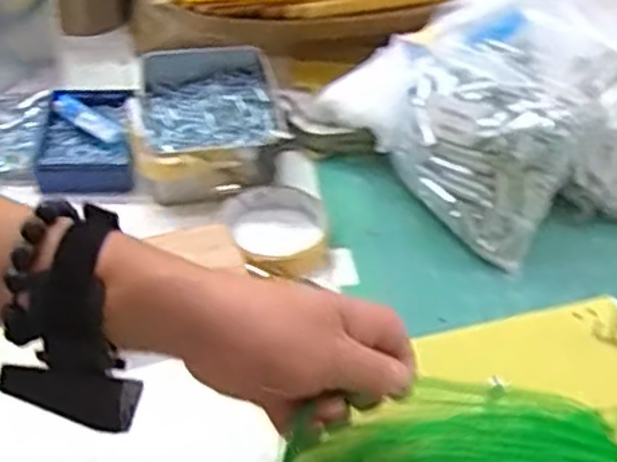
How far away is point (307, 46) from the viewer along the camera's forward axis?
0.800 m

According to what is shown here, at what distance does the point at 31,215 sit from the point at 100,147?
1.038ft

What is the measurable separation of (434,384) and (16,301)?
22.6 cm

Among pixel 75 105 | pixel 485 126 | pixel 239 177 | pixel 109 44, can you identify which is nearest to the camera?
pixel 485 126

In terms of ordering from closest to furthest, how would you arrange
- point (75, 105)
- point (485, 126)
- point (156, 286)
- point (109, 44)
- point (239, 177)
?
point (156, 286) < point (485, 126) < point (239, 177) < point (75, 105) < point (109, 44)

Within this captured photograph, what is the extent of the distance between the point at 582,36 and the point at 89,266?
0.456 meters

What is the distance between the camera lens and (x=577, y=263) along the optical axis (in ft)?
2.063

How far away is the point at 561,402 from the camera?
475 mm

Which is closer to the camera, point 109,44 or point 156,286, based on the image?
point 156,286

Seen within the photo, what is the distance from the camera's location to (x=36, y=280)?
1.288 ft

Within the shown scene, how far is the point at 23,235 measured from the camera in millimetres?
393

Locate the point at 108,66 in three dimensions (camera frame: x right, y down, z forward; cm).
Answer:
(-19.8, -16.3, 80.7)

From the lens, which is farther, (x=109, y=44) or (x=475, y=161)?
(x=109, y=44)

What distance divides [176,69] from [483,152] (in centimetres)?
30.5

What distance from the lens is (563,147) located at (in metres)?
0.581

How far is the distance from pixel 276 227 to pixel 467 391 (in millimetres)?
243

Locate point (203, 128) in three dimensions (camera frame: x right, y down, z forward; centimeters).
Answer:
(-9.0, -8.8, 70.2)

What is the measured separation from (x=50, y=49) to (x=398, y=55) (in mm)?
344

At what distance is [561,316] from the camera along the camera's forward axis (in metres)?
0.552

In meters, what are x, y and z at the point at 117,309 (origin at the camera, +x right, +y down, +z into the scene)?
(-0.092, 0.038, 0.395)

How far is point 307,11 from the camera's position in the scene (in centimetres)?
74.4

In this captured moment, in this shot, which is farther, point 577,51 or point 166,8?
point 166,8

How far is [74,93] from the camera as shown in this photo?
72.4 centimetres
